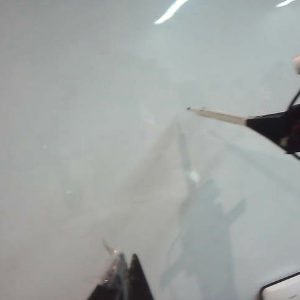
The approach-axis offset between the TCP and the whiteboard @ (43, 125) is 0.375 metres.
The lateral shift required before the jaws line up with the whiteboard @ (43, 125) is 0.182 metres to the left.
